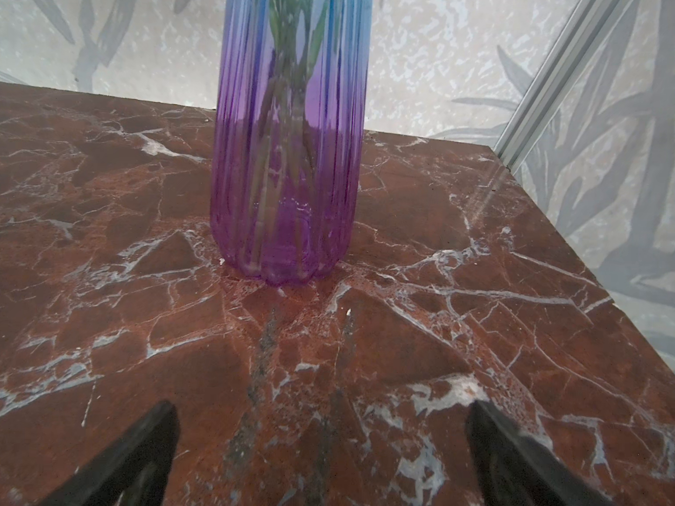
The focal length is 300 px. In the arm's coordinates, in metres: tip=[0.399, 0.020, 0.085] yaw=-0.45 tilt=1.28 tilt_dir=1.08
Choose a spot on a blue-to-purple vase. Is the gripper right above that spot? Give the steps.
Blue-to-purple vase: at (287, 163)
Going straight down, the gripper lands at: (295, 473)
Error right in the picture ≈ -0.019 m
Error up in the picture ≈ 0.114 m
Picture right, in the arm's axes = (cos(yaw), sin(yaw)) = (cos(-0.45), sin(-0.45)) = (0.900, -0.435)
Picture up, in the arm's axes = (-sin(yaw), cos(yaw)) = (0.435, 0.900)
Move = error right · picture right + error up · picture up = -0.019 · (0.900, -0.435) + 0.114 · (0.435, 0.900) = (0.032, 0.111) m
Target = tip + move = (0.399, 0.020) + (0.032, 0.111) = (0.431, 0.131) m
Length of the move = √(0.032² + 0.111²) = 0.116 m
Lined up (within 0.02 m)? 0.116 ≥ 0.02, so no
